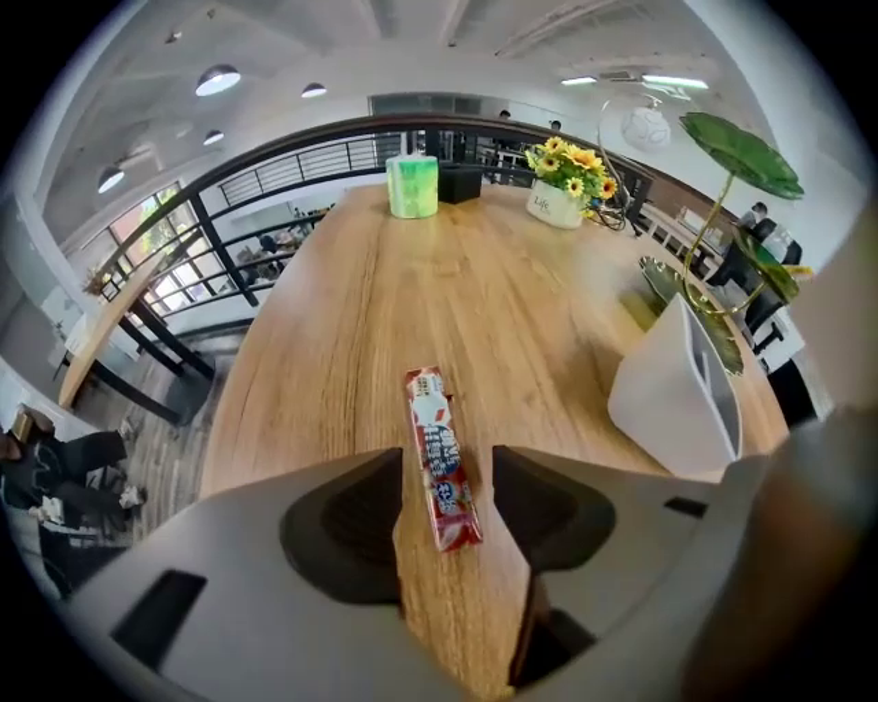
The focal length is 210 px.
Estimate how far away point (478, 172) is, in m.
0.40
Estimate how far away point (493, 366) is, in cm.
17.1
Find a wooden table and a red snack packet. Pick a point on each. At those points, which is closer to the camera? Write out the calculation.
Wooden table: pixel (549, 317), depth ≈ 20.8 cm
Red snack packet: pixel (441, 446), depth ≈ 12.4 cm
Depths: 12.4 < 20.8
Closer: red snack packet
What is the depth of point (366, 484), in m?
0.06
